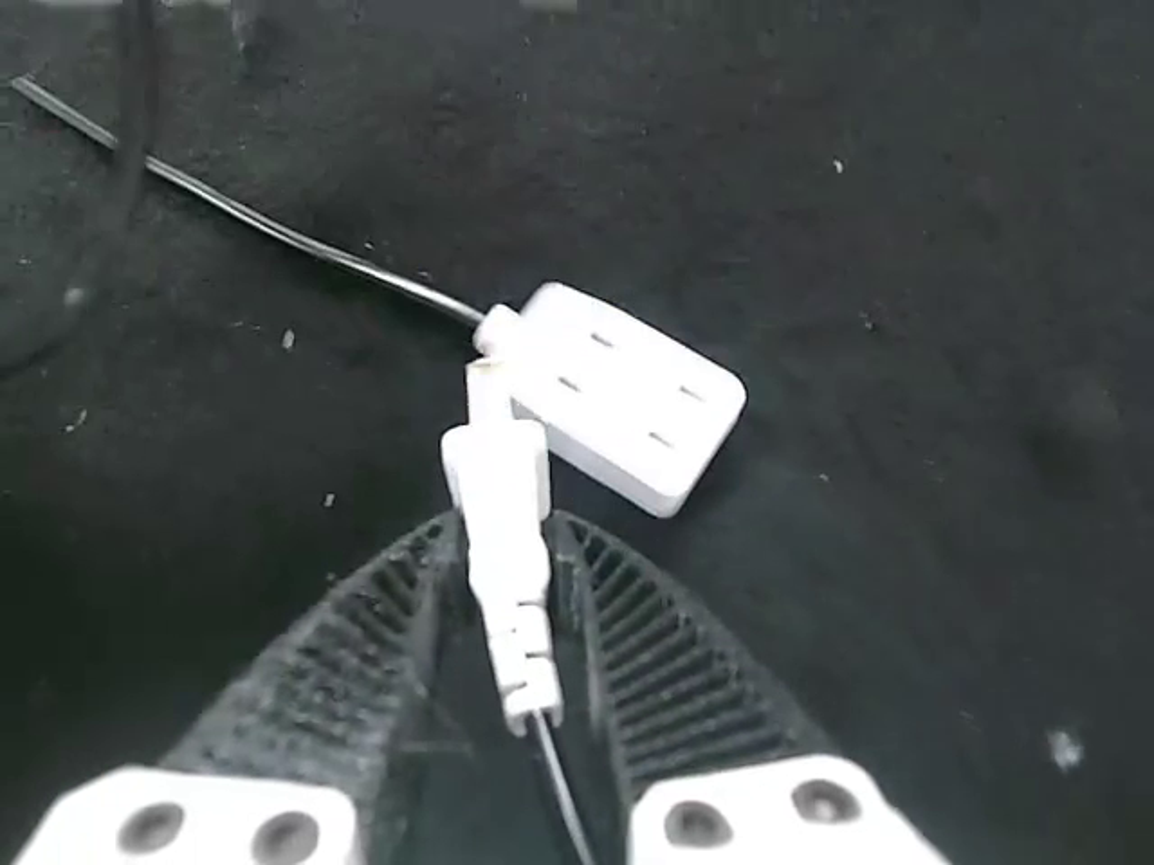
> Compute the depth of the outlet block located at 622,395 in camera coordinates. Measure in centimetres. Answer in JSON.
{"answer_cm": 16.1}
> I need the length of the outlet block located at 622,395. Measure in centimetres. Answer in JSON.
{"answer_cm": 5.7}
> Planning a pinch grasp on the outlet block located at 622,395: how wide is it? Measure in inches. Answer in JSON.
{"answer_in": 1.3}
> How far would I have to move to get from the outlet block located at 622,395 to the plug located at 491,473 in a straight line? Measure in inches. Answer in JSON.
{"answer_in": 1.7}
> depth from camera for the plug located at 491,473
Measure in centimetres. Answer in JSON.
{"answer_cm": 12.6}
